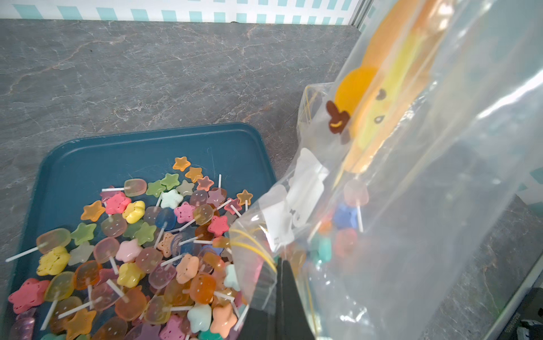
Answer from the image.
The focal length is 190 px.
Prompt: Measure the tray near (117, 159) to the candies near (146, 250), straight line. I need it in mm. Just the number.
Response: 127

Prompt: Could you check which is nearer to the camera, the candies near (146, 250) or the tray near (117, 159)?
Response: candies

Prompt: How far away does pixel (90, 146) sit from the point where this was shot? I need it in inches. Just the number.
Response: 9.8

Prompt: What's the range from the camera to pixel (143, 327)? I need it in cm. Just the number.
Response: 16.8

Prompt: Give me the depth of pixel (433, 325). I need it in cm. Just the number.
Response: 24.6

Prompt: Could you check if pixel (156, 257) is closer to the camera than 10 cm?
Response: no

